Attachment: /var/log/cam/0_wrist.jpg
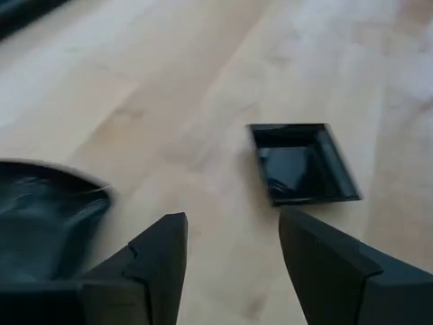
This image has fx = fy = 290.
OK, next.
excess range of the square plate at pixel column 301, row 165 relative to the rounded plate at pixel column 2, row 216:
6.4 cm
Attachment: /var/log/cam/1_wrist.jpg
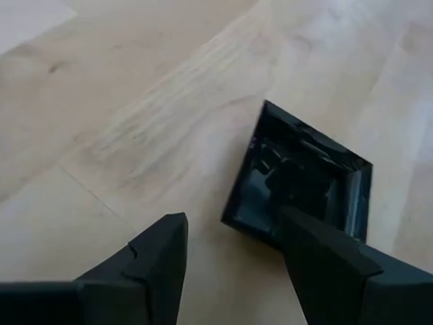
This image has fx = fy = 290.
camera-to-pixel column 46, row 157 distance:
10.1 cm
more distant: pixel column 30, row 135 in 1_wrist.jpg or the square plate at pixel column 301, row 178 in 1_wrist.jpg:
The square plate at pixel column 301, row 178 in 1_wrist.jpg
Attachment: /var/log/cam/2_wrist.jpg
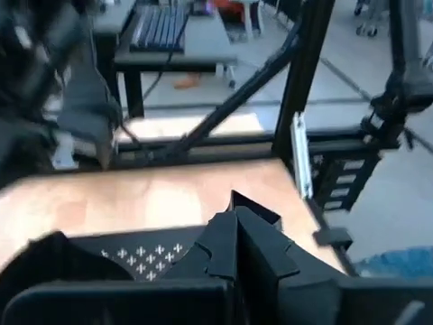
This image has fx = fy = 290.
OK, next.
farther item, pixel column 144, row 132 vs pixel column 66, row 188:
Pixel column 144, row 132
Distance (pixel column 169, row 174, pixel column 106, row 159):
33.0 cm
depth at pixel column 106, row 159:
23.0 cm
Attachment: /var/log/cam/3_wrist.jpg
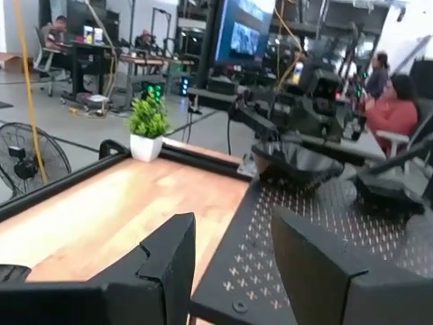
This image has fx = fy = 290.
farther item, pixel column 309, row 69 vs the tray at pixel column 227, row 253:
Pixel column 309, row 69
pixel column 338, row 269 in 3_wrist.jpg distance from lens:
6.2 cm
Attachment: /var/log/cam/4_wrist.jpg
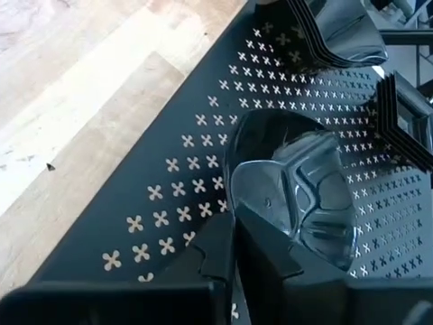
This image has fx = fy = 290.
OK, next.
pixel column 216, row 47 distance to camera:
17.9 cm
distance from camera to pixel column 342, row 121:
23.2 cm
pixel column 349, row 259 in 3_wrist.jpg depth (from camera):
6.6 cm
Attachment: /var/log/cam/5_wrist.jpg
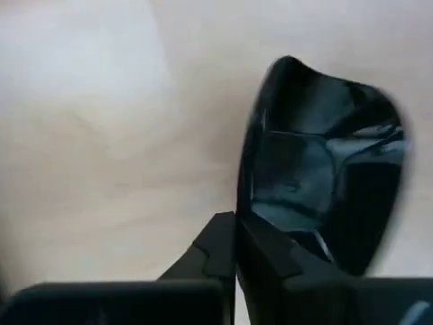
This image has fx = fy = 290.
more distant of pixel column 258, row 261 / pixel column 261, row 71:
Pixel column 261, row 71
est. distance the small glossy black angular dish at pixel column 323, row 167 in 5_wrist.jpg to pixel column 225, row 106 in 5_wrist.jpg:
4.9 cm
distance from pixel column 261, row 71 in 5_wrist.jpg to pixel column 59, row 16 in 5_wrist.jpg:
8.9 cm
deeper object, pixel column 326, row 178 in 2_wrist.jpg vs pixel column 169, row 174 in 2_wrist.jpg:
Pixel column 326, row 178 in 2_wrist.jpg
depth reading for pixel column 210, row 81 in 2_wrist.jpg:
271.3 cm
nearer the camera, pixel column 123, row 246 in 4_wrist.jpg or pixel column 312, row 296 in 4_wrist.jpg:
Pixel column 312, row 296 in 4_wrist.jpg
